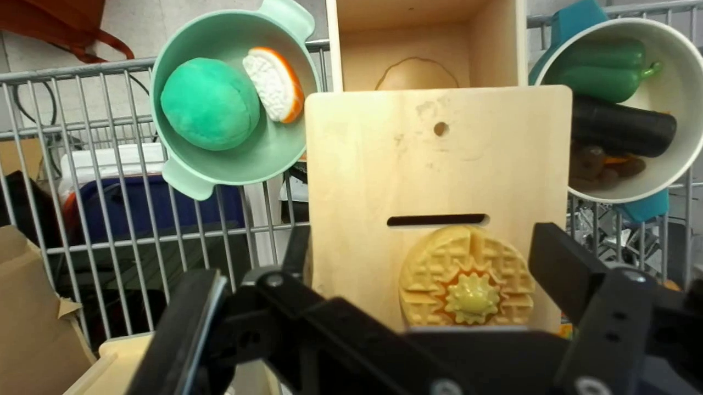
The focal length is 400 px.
Input: Pick the nearer of the green bowl at pixel 269,148 and the yellow waffle-like toy at pixel 428,274.
Output: I'd say the yellow waffle-like toy.
Input: From the camera, how far is the wooden box at pixel 362,165 (centimetres)?
Output: Close to 22.7 cm.
Input: Give me the depth of the point at 224,180. (in centimetres)
Output: Around 28.4 cm.
